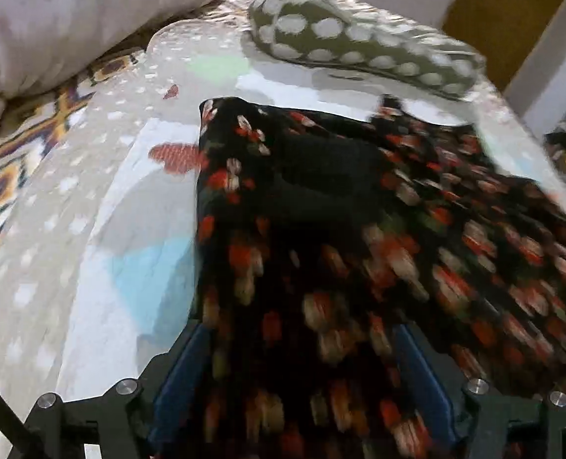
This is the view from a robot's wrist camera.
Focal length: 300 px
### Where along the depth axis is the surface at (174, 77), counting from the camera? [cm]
32.4 cm

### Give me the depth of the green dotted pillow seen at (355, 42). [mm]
375 mm

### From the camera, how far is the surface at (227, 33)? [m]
0.439 m

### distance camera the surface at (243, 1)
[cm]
64.8 cm

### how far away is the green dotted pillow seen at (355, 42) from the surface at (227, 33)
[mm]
220 mm

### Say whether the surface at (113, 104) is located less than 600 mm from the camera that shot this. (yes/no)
yes

